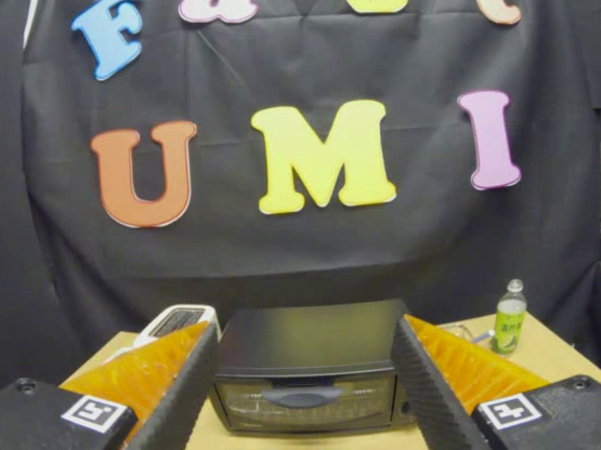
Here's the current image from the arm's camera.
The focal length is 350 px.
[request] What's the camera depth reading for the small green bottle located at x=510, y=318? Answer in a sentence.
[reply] I'd say 57 cm.
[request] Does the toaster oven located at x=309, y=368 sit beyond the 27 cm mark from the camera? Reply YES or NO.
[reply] YES.
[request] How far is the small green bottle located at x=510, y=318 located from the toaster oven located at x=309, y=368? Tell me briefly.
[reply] About 42 cm.
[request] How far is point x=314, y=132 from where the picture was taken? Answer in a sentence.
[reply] I'd estimate 86 cm.
